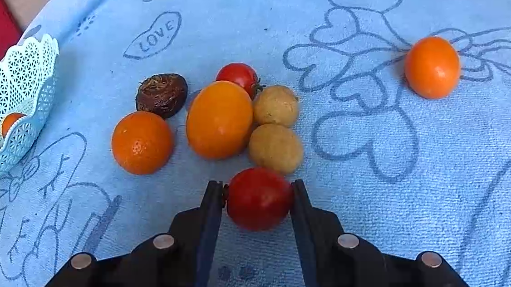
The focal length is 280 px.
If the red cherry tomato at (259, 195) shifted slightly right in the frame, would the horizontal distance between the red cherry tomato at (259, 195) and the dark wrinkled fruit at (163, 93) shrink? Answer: No
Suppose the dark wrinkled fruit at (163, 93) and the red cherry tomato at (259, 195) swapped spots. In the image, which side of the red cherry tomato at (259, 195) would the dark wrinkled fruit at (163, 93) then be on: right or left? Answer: Right
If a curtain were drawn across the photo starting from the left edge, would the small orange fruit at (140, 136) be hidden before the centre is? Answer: Yes
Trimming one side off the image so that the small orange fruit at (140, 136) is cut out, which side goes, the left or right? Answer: Left
